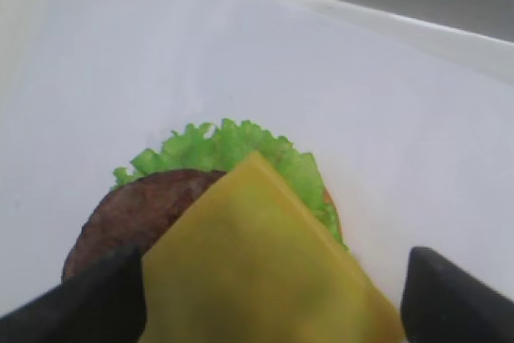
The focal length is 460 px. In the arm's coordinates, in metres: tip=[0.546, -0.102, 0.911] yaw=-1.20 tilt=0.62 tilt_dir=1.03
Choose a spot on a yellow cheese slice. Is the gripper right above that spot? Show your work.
Yellow cheese slice: at (267, 318)
Going straight down, the gripper lands at: (318, 269)
Gap right in the image ~ -0.016 m
Gap up in the image ~ -0.017 m
Image right, in the arm's axes = (cos(yaw), sin(yaw)) = (cos(-1.20), sin(-1.20)) = (0.362, -0.932)
Image up, in the arm's axes = (-sin(yaw), cos(yaw)) = (0.932, 0.362)
Move = gap right * image right + gap up * image up = -0.016 * (0.362, -0.932) + (-0.017) * (0.932, 0.362) = (-0.022, 0.009) m
Goal = tip + move = (0.546, -0.102) + (-0.022, 0.009) = (0.524, -0.093) m
Distance to move = sqrt((-0.022)**2 + 0.009**2) = 0.024 m
Lined up (within 0.02 m)? 0.024 >= 0.02, so no
